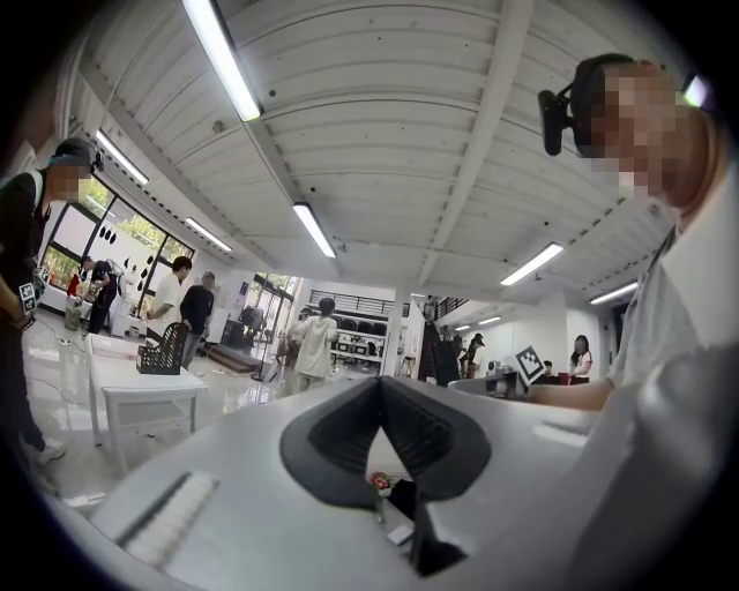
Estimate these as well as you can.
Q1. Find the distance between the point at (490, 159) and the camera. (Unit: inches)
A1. 46 in

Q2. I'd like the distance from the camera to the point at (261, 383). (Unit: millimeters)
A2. 2981 mm

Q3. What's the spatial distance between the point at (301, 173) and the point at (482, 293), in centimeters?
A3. 419 cm

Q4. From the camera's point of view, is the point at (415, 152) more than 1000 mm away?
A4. yes

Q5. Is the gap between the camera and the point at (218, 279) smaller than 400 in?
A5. yes

